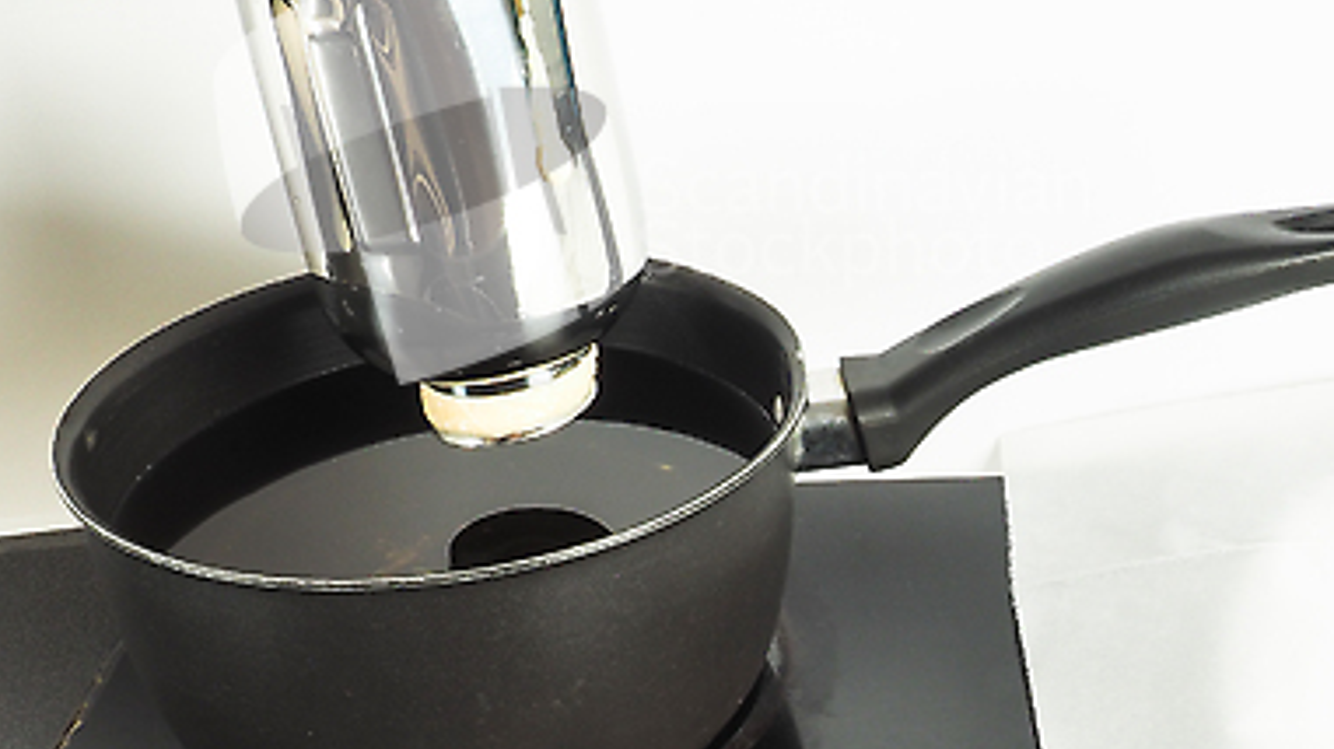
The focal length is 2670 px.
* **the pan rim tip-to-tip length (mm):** 170
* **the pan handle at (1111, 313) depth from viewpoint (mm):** 651
